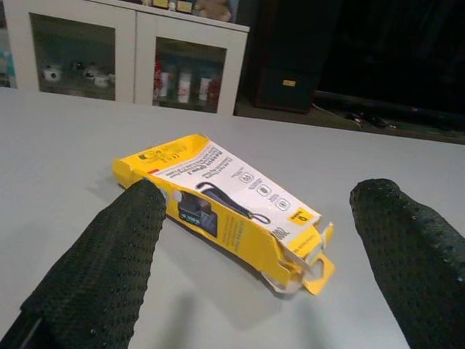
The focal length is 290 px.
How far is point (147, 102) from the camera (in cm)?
104.6
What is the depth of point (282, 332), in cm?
18.3
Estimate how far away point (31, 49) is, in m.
0.904
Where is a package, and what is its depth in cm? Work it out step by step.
Location: (262, 210)
Edges: (147, 149), (330, 274)
Apparent size = sqrt((330 - 147)**2 + (274 - 149)**2) = 222 px
True size ~ 22.2 cm
Distance = focal length * true size / apparent size = 290 * 22.2 / 222 = 29.0 cm
